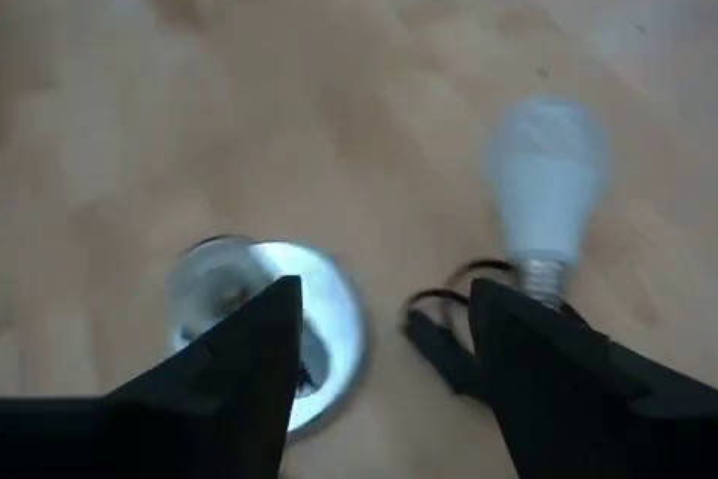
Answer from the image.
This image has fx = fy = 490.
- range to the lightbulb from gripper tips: 141 mm
